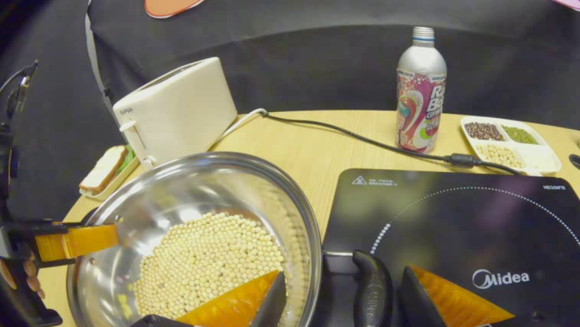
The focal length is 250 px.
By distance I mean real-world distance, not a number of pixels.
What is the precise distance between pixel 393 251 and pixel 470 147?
27.1cm

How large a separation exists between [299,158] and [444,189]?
22.0 cm

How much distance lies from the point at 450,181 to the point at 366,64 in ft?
1.288

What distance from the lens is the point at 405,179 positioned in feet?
0.705

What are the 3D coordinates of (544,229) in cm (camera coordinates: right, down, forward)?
(21.4, 6.1, 11.7)

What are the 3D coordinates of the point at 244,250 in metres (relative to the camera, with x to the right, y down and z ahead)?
(-0.045, 0.089, 0.212)

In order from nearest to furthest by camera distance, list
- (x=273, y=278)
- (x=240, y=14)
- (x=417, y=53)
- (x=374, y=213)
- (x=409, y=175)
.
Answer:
(x=273, y=278), (x=374, y=213), (x=409, y=175), (x=417, y=53), (x=240, y=14)

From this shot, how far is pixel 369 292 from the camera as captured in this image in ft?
0.369

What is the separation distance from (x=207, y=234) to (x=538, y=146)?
501mm

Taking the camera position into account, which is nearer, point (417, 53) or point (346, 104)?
point (417, 53)

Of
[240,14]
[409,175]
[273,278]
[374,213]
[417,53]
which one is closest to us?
[273,278]

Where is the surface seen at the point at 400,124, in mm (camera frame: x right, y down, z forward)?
(155, -66, 323)

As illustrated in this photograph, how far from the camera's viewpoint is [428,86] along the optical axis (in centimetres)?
26.0

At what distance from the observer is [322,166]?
1.120 feet

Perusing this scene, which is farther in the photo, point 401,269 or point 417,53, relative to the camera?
point 417,53

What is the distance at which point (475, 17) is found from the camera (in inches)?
12.82

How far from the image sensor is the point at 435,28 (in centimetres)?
38.3

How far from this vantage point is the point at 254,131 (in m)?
0.479

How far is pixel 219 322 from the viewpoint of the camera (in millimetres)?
85

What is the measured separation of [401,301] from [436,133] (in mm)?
278

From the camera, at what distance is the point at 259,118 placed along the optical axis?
0.532m

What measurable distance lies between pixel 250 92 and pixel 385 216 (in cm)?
49.0

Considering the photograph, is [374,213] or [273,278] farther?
[374,213]
